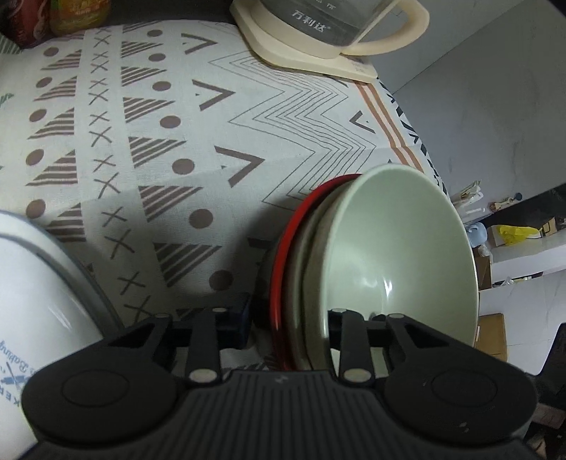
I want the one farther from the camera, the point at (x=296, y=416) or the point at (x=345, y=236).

the point at (x=345, y=236)

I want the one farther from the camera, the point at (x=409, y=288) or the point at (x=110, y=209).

the point at (x=409, y=288)

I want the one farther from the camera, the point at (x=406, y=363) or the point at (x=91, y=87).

the point at (x=91, y=87)

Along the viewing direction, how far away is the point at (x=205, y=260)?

17.9 cm

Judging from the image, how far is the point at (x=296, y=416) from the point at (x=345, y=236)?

14.2 cm

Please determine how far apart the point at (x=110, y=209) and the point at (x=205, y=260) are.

7.8 cm

